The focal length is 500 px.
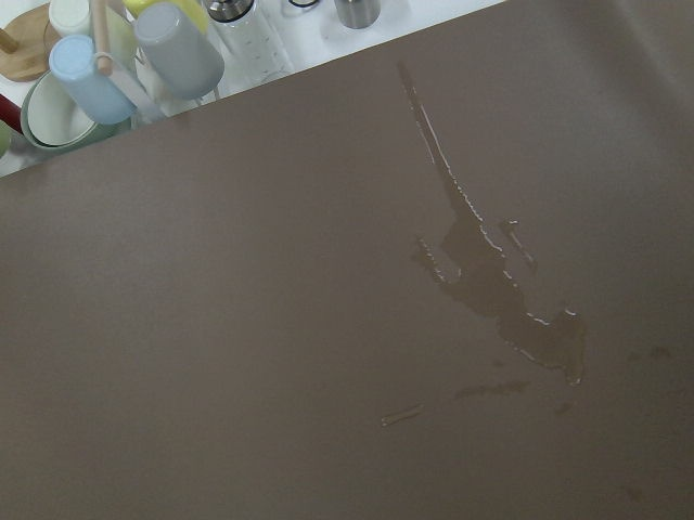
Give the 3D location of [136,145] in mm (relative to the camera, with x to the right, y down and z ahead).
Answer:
(-231, -128, 550)

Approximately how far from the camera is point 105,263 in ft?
1.692

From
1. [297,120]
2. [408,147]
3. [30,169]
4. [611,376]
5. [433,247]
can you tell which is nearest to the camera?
[611,376]

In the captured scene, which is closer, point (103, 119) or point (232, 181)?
point (232, 181)

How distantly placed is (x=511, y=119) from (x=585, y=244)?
136 mm

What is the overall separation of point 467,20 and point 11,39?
2.188 ft

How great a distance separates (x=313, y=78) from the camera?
52.9cm

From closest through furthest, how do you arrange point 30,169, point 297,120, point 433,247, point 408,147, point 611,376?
point 611,376
point 433,247
point 408,147
point 297,120
point 30,169

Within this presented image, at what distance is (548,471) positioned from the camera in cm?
38.6

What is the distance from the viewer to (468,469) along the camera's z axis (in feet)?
1.303

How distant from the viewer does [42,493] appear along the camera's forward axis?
18.15 inches

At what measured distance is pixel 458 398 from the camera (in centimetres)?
41.4

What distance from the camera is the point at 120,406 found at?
1.540ft

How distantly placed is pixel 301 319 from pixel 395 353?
9.0 cm

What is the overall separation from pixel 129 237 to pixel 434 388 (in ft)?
1.111

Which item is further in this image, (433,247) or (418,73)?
(418,73)

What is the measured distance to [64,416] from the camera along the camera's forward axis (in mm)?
478

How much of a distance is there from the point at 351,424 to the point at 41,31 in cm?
73.6

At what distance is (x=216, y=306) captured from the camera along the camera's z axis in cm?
47.9

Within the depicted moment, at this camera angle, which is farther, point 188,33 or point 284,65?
point 284,65

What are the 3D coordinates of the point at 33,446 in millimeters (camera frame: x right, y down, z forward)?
(-298, 175, 476)

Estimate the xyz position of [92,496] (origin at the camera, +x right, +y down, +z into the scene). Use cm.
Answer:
(-22.9, 21.0, 45.1)

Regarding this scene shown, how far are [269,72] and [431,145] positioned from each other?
0.225m
